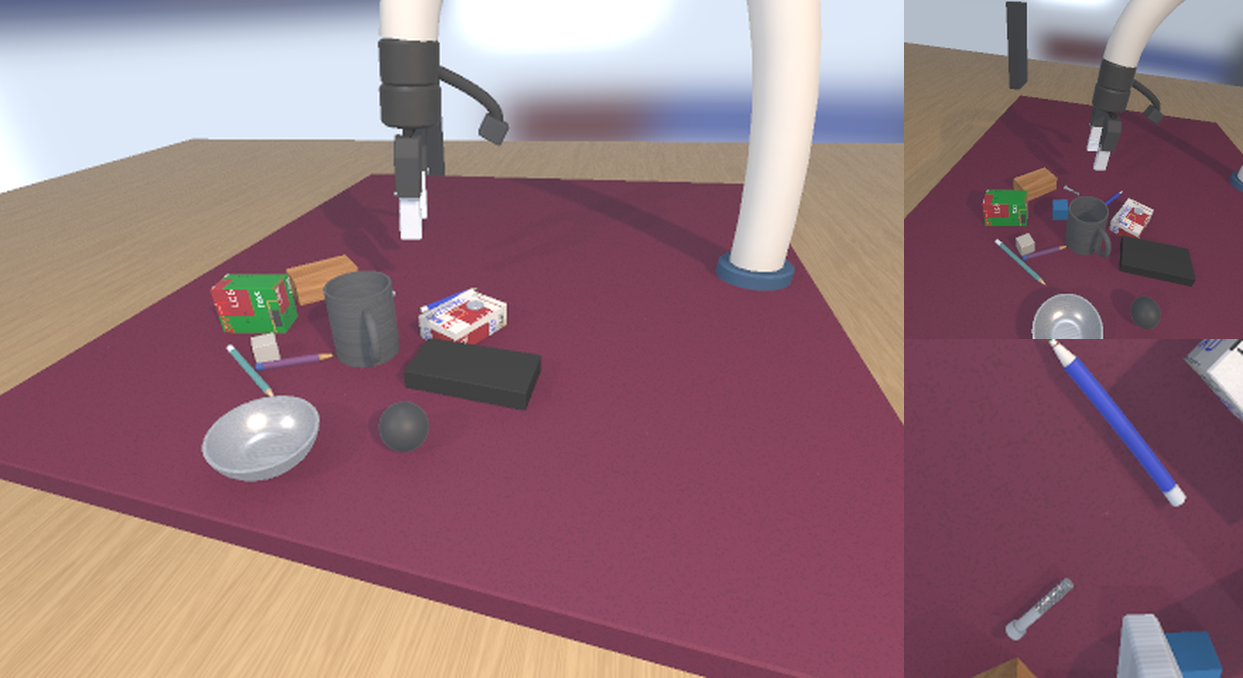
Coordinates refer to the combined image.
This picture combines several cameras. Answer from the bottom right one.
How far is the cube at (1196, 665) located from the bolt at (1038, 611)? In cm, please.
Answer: approx 8.4 cm
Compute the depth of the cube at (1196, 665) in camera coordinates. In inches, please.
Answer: Somewhere near 9.0 in.
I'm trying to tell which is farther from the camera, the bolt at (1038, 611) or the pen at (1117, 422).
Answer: The bolt is deeper.
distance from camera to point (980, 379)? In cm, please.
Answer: Point (980, 379) sits about 18.8 cm away.
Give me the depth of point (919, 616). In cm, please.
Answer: Its depth is about 23.7 cm.
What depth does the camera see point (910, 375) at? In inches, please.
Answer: 7.3 in.
